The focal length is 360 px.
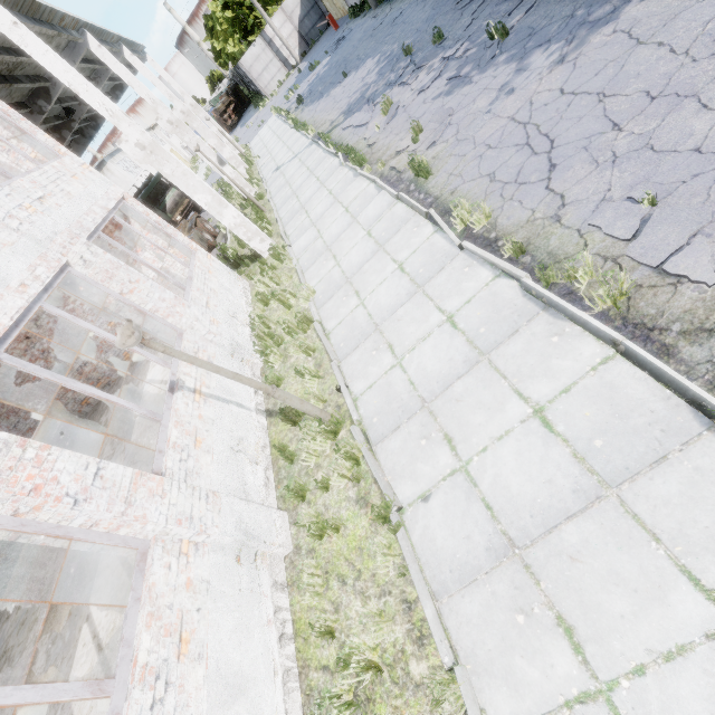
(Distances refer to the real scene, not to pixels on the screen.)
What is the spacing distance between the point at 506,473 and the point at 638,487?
110 cm

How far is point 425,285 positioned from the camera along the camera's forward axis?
6125 mm

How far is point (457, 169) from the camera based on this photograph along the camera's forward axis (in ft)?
23.7

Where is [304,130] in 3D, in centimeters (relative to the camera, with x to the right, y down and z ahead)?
(-269, -1152, 1811)

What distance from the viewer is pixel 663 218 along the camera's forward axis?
3.97 metres

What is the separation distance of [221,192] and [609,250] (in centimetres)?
2494

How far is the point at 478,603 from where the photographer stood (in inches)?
132

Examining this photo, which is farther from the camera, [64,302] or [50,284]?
[64,302]

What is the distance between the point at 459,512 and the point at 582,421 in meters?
1.56

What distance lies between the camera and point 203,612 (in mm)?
3875

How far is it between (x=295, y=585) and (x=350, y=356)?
142 inches

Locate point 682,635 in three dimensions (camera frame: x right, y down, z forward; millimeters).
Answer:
(2264, 1937, 2494)

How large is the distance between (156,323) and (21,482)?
4.49 metres

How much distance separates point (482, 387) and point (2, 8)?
12576mm

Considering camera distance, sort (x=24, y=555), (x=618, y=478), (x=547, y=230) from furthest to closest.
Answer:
(x=24, y=555), (x=547, y=230), (x=618, y=478)

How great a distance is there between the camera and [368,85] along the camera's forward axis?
1459 centimetres

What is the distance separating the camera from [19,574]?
9008 mm

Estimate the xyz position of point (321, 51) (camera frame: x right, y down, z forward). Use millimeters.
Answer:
(-2861, -24078, 28172)

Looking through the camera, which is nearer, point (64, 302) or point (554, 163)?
point (554, 163)

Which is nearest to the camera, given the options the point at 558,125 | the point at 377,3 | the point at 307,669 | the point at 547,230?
the point at 307,669

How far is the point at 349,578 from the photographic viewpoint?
4.37m

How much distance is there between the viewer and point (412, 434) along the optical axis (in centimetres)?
479

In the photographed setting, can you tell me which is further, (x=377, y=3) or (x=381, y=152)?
(x=377, y=3)
